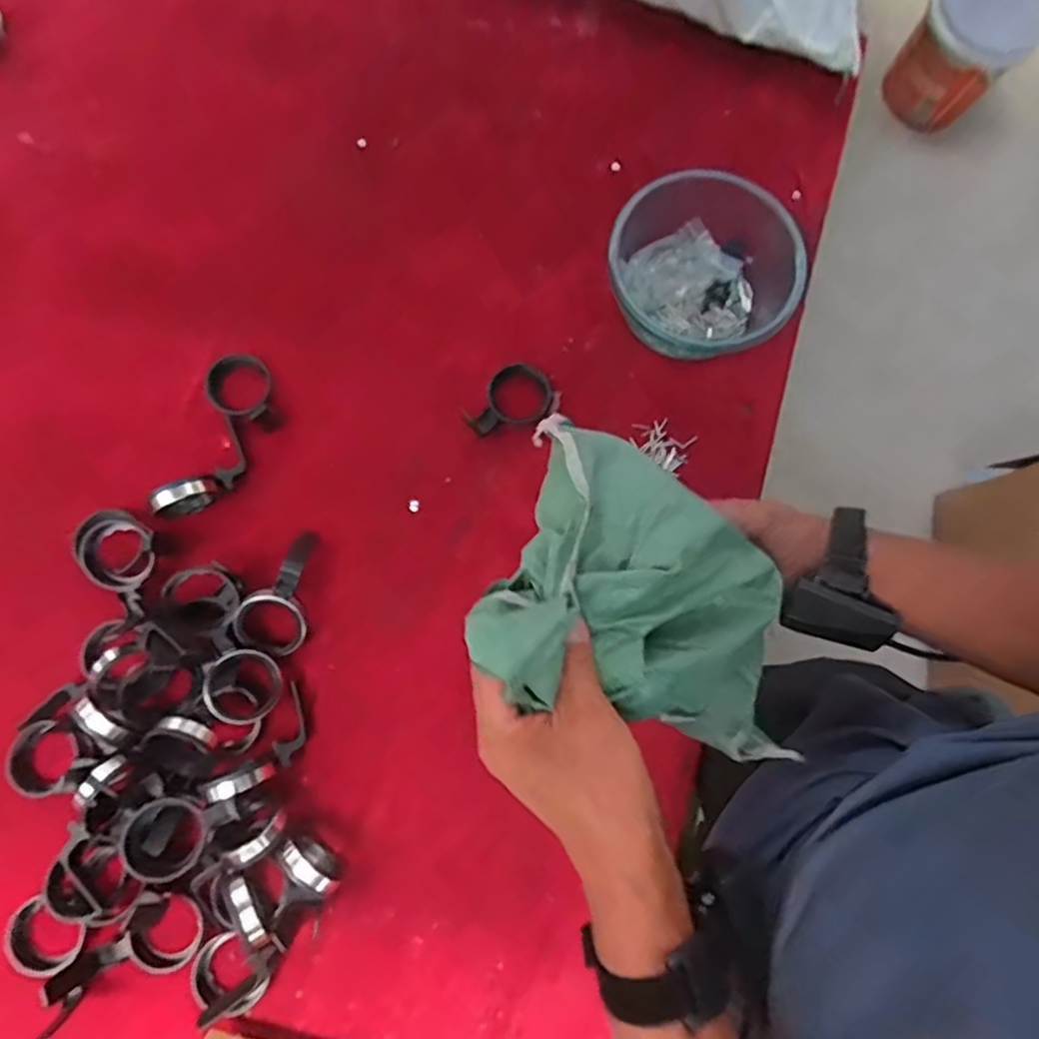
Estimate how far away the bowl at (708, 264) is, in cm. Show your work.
Endpoints: (608, 268), (808, 268)
True span ~ 22.5 cm
Span in pixels = 808 - 608 = 200 px
Focal length ~ 660 px
Depth = focal length * true span / span in pixels = 660 * 22.5 / 200 = 74.2 cm
